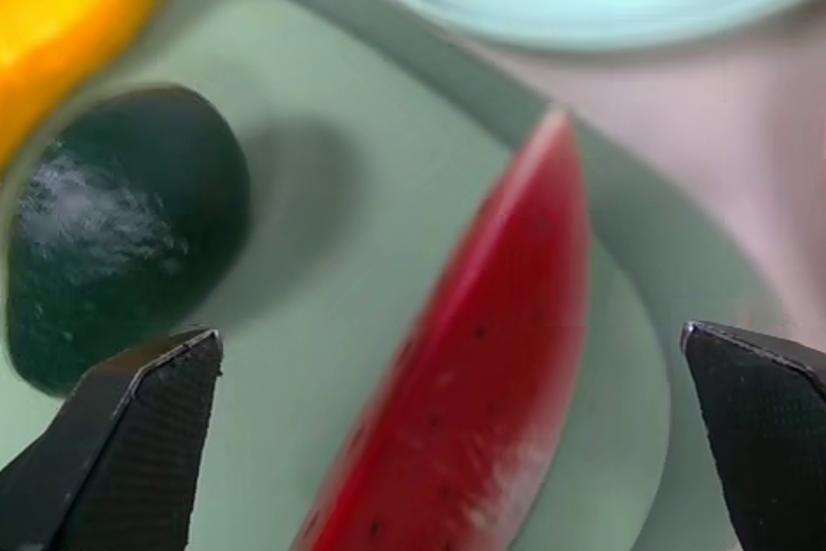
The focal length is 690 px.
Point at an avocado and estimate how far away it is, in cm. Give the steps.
Pixel: (131, 224)
Opposite edges: (6, 311), (236, 138)
Size in the image = √((236 − 6)² + (311 − 138)²) = 288 px
Physical size ≈ 7.4 cm
Distance = focal length × physical size ÷ size in the image = 690 × 7.4 ÷ 288 = 17.7 cm
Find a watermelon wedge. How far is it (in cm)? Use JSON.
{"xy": [424, 499], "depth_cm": 10.7}
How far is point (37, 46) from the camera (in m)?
0.219
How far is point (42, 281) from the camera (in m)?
0.170
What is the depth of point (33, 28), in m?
0.218
